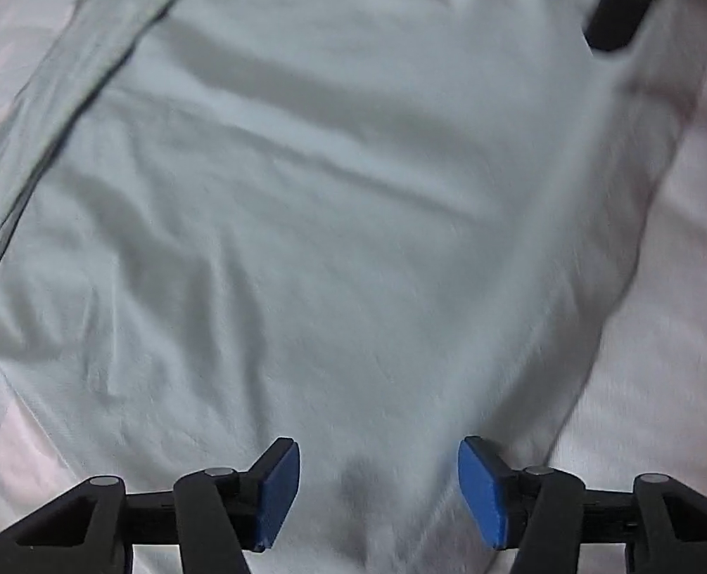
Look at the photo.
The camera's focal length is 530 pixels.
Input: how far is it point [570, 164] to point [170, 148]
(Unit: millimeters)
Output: 207 mm or so.
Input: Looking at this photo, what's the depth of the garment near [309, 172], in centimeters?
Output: Its depth is about 23.1 cm.
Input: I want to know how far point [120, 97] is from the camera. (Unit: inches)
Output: 12.7 in.
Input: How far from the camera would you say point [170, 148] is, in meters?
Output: 0.276 m or so.
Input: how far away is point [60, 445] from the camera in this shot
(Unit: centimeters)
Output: The camera is 24.3 cm from point [60, 445].
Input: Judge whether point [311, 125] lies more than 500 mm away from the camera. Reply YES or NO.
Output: NO
